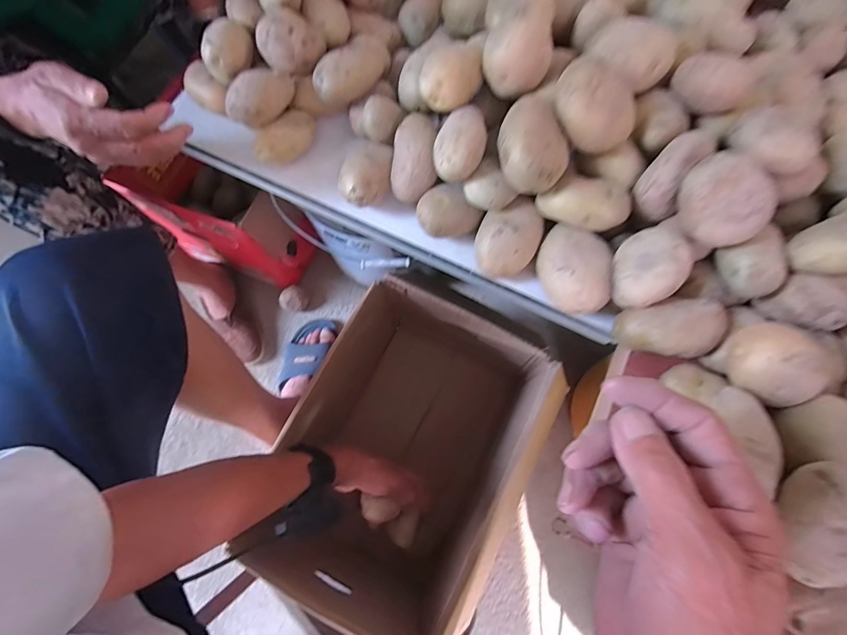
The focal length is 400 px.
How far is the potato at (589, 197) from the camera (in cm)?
36.4
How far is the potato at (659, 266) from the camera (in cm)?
34.2
